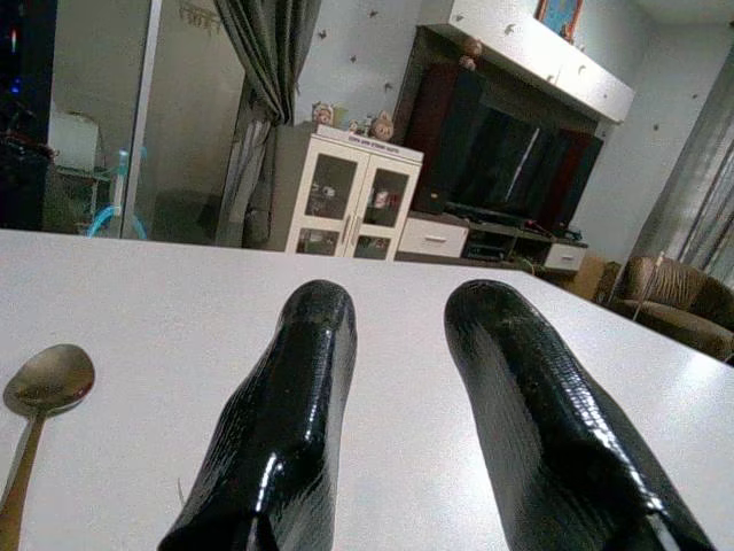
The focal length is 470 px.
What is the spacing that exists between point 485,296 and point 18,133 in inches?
44.56

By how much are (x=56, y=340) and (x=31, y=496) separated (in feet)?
0.468

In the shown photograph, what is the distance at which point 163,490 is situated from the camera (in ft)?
0.764

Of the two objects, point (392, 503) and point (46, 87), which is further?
point (46, 87)

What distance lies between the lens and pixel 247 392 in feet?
0.225

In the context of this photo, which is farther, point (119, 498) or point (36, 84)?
point (36, 84)

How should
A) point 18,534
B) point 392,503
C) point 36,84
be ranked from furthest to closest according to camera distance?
1. point 36,84
2. point 392,503
3. point 18,534

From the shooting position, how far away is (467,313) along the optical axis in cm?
9.4

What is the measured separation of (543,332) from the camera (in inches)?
3.08

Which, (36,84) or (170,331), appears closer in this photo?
(170,331)

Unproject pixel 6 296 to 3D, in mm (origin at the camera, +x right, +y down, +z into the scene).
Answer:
(-286, 18, 363)

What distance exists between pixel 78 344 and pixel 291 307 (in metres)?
0.304

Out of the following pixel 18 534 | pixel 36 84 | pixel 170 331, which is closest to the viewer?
pixel 18 534

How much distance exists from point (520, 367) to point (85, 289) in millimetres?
438

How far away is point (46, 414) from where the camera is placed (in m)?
0.257

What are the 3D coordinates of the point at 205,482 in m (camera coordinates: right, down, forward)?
(-0.021, 0.028, 0.061)

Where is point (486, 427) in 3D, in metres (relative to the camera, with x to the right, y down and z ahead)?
(0.022, 0.029, 0.086)

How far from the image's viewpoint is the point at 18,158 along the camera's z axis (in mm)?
905

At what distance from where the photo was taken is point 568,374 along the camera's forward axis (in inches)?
2.69

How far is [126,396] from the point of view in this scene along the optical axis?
0.290m

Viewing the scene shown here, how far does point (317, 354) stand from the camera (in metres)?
0.073

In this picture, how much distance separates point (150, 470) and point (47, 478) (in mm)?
45

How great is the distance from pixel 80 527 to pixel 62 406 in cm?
8.7
